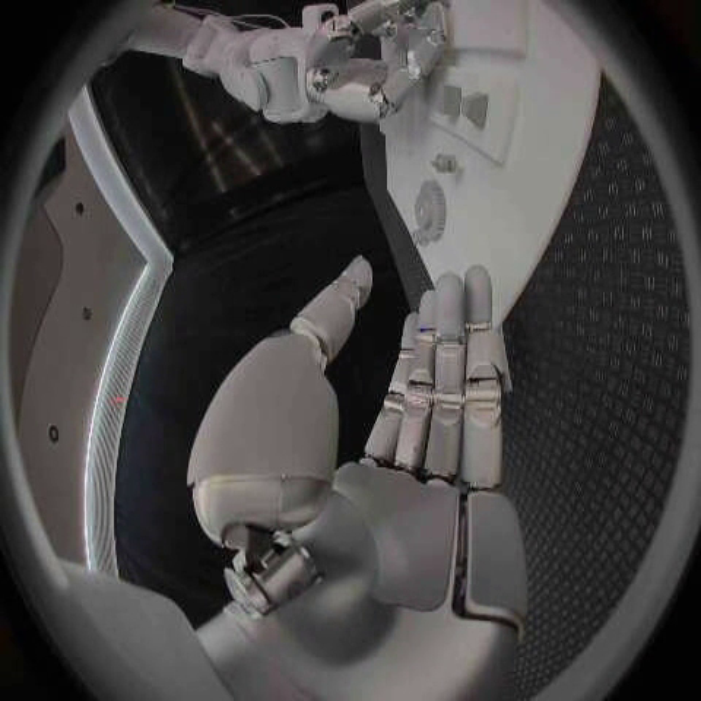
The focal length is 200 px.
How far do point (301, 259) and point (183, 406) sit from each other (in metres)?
0.99

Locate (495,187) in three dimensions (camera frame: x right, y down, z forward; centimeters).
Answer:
(11.3, -10.4, 11.2)

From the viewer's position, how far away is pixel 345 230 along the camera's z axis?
1.20m

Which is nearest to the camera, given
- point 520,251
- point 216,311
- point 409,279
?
point 520,251

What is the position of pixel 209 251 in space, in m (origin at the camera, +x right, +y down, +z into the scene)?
(-1.207, -0.684, 1.358)

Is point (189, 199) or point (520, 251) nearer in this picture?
point (520, 251)

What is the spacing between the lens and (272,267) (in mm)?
1146

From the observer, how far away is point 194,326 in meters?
1.08

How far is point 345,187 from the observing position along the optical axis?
136.2 cm

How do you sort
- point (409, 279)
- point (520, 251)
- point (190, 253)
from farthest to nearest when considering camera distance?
point (190, 253) > point (409, 279) > point (520, 251)

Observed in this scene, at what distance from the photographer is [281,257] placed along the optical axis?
116.9cm

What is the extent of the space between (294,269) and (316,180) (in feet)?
2.23

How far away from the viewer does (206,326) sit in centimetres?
105.8

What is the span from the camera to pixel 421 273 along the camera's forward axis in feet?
1.02

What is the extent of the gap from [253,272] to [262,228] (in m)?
0.39

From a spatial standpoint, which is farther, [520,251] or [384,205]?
[384,205]

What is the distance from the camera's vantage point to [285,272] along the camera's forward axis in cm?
111.6

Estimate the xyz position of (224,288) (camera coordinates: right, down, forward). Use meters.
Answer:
(-0.856, -0.345, 1.153)

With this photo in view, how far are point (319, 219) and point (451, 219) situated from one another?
130.0 cm

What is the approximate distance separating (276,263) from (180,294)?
93.1cm

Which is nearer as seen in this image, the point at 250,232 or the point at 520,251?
the point at 520,251

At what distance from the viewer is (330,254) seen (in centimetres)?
113.0

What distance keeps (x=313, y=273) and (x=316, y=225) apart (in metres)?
0.38
